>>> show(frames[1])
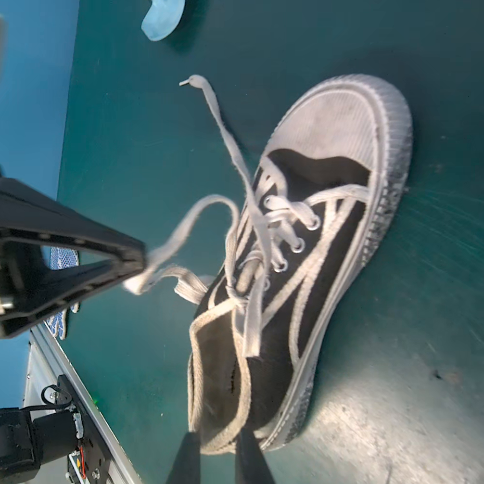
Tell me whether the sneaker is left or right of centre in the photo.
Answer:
right
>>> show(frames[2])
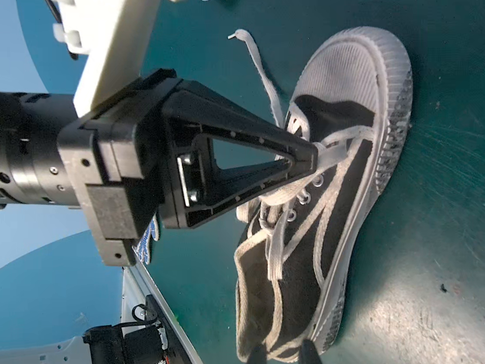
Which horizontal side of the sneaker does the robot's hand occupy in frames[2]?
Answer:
left
